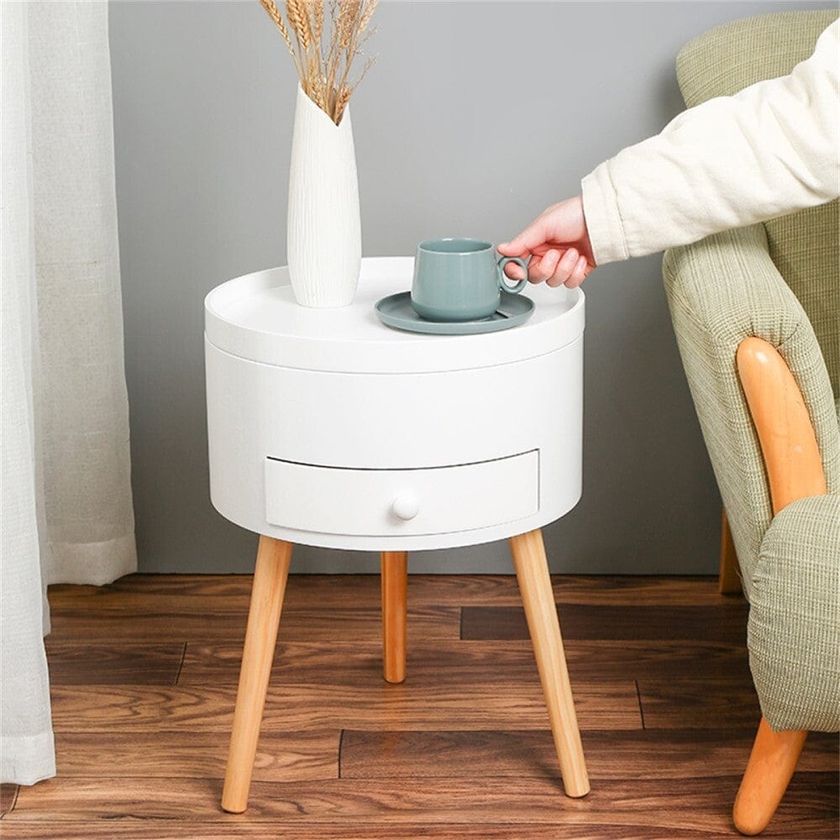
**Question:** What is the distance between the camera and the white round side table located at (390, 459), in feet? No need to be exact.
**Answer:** 6 ft

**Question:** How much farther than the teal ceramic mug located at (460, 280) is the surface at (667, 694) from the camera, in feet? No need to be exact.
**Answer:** 1 ft

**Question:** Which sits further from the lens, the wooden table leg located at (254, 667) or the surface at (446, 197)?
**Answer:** the surface at (446, 197)

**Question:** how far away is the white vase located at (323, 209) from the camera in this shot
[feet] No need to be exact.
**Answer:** 6 ft

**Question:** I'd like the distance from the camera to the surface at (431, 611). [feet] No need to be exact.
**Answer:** 8 ft

